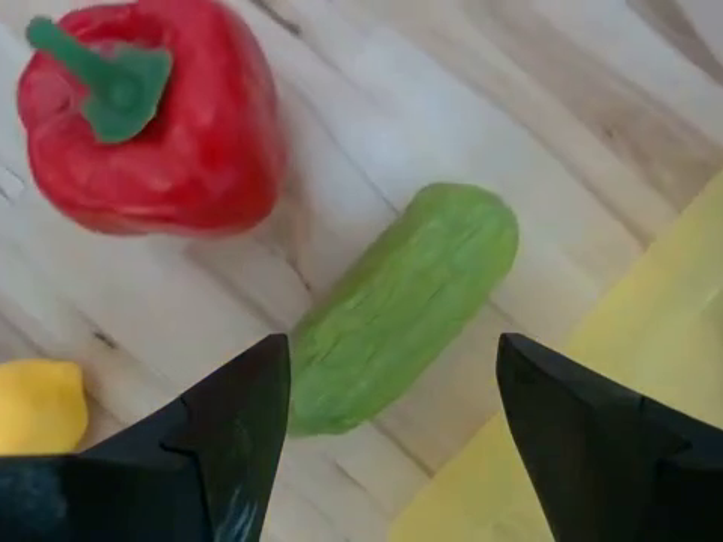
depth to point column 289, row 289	8 in.
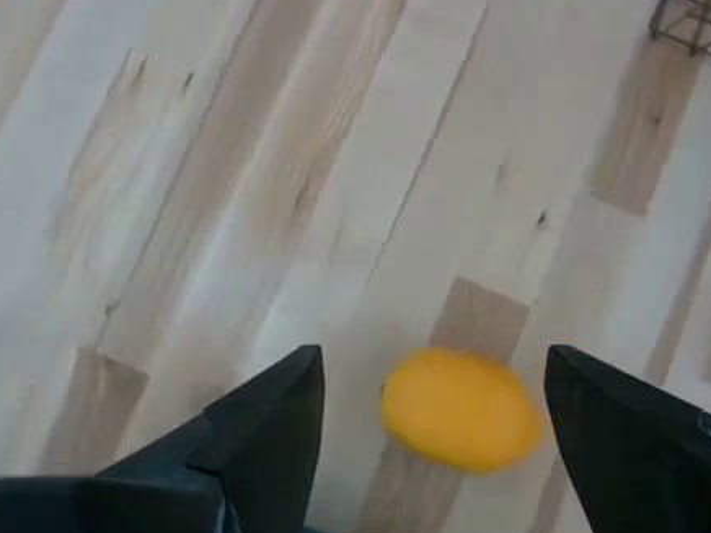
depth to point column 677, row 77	12 in.
